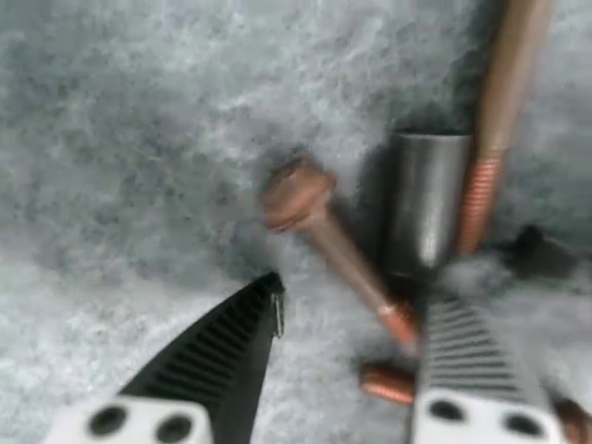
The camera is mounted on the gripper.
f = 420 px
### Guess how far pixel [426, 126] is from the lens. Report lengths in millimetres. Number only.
96

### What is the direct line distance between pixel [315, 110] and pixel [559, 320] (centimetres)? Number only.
7.5

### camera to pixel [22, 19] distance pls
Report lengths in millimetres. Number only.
88

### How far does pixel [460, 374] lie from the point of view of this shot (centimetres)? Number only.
7.9

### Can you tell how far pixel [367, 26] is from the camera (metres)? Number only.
0.088

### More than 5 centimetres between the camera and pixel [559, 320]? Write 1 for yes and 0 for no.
1

